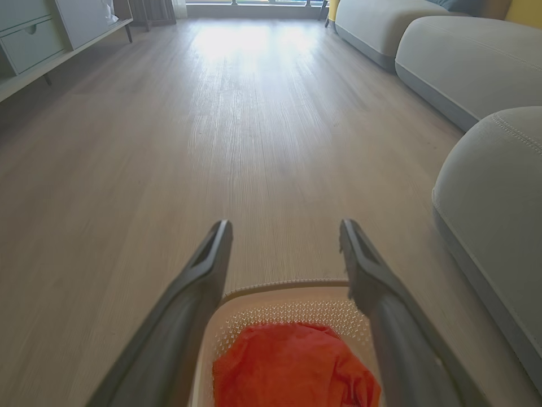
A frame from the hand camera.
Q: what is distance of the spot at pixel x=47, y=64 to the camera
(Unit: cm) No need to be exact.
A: Roughly 117 centimetres from the viewpoint.
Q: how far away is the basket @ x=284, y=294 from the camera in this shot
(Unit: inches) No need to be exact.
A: That's 17 inches.
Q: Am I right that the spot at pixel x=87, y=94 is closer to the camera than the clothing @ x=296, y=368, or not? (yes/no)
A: no
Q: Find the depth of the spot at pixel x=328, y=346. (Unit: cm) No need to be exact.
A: 42 centimetres from the camera.
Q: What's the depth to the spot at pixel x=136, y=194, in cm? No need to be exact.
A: It's 82 centimetres away.
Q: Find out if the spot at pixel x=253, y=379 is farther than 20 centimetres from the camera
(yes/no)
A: yes
